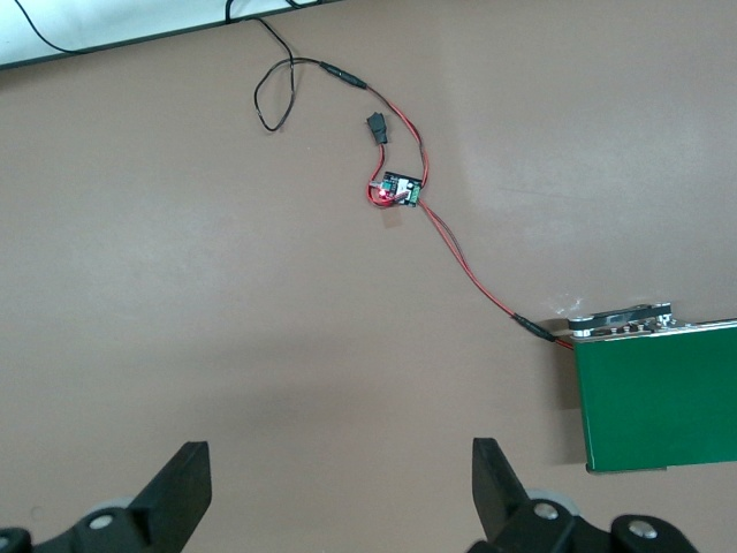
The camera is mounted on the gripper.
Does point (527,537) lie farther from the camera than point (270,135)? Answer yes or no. No
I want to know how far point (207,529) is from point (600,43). 83.0 centimetres
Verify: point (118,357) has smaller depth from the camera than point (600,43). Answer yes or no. No
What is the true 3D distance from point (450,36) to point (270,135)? 26.4 centimetres
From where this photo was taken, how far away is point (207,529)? 63.3 centimetres
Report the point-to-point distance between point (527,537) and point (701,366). 50.6 centimetres
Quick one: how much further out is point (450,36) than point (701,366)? 7.7 centimetres
